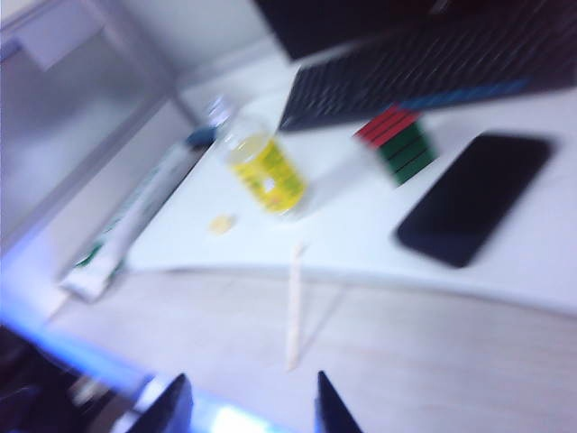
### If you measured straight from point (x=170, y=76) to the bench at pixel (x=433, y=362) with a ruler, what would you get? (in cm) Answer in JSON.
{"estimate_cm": 92.9}

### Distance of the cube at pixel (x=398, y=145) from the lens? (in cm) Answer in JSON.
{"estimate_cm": 43.6}

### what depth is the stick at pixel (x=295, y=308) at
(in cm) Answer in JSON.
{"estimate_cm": 50.1}

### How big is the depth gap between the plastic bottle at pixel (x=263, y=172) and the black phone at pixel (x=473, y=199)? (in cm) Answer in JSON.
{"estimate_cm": 9.8}

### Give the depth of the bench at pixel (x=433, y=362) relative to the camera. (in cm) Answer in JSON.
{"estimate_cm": 36.6}

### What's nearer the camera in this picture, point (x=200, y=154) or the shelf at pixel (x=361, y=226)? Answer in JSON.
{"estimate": "shelf at pixel (x=361, y=226)"}

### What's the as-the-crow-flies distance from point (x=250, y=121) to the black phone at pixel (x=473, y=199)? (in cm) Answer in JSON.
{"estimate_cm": 24.9}

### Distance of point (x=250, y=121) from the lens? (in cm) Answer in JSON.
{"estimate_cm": 46.5}

